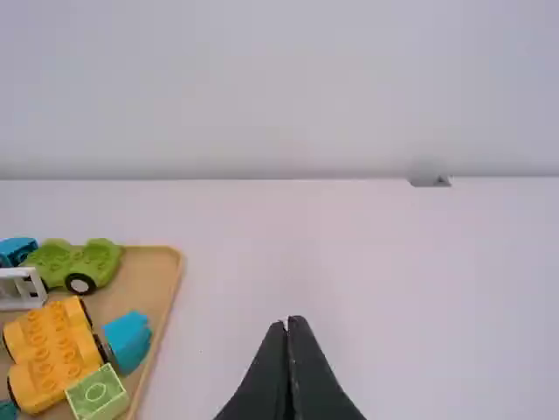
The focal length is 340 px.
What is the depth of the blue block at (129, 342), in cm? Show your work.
True span ≈ 4.1 cm
Edges: (118, 318), (140, 363)
Span in the image = √((140 − 118)² + (363 − 318)²) = 50 px
Depth = focal length × true span ÷ span in the image = 340 × 4.1 ÷ 50 = 27.9 cm
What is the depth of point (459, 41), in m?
0.486
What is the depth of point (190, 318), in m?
0.327
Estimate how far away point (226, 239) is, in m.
0.430
